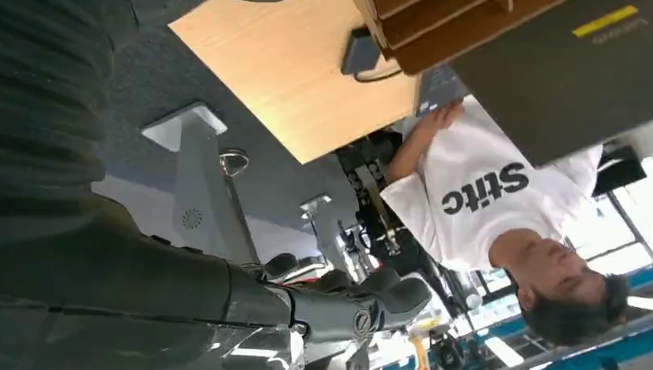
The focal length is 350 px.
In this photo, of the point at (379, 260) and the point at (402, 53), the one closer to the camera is the point at (402, 53).
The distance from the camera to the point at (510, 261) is 0.79 meters.
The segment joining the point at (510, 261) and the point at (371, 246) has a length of 1.33 meters.
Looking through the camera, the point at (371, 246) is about 2.10 meters away.
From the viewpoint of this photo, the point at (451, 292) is 1.94 meters away.
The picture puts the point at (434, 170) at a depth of 0.89 meters.
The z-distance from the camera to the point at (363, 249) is 2.16 meters.
